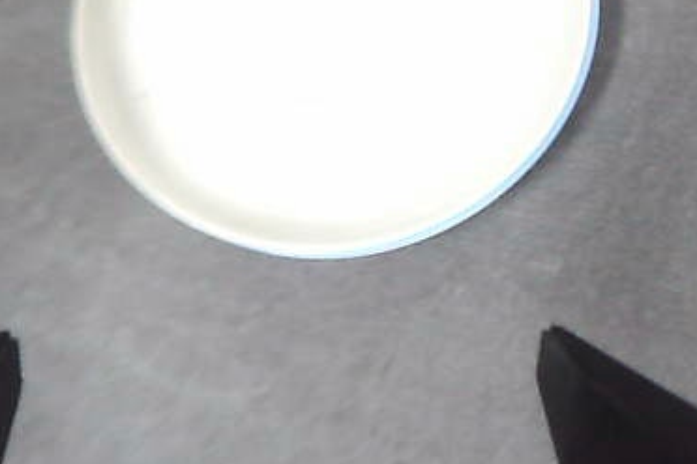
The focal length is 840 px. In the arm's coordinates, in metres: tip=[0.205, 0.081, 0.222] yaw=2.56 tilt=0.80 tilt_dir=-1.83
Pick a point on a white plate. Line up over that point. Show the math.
White plate: at (338, 14)
Where the gripper would land: (452, 438)
Error right in the image ≈ -0.035 m
Error up in the image ≈ 0.171 m
Image right, in the arm's axes = (cos(yaw), sin(yaw)) = (cos(2.56), sin(2.56)) = (-0.836, 0.549)
Image up, in the arm's axes = (-sin(yaw), cos(yaw)) = (-0.549, -0.836)
Move = error right × image right + error up × image up = -0.035 × (-0.836, 0.549) + 0.171 × (-0.549, -0.836) = (-0.065, -0.162) m
Target = tip + move = (0.205, 0.081) + (-0.065, -0.162) = (0.140, -0.081) m
Length of the move = √((-0.065)² + (-0.162)²) = 0.175 m
Lined up before the move (within 0.02 m)? 0.175 ≥ 0.02, so no
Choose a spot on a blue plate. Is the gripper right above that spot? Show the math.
Blue plate: at (583, 36)
Where the gripper would land: (452, 438)
Error right in the image ≈ 0.061 m
Error up in the image ≈ 0.141 m
Image right, in the arm's axes = (cos(yaw), sin(yaw)) = (cos(2.56), sin(2.56)) = (-0.836, 0.549)
Image up, in the arm's axes = (-sin(yaw), cos(yaw)) = (-0.549, -0.836)
Move = error right × image right + error up × image up = 0.061 × (-0.836, 0.549) + 0.141 × (-0.549, -0.836) = (-0.128, -0.084) m
Target = tip + move = (0.205, 0.081) + (-0.128, -0.084) = (0.077, -0.003) m
Length of the move = √((-0.128)² + (-0.084)²) = 0.153 m
Lined up (within 0.02 m)? 0.153 ≥ 0.02, so no
